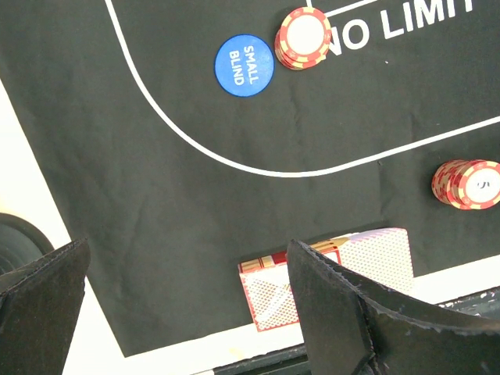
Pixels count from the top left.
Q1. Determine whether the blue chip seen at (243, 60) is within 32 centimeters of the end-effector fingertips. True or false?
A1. True

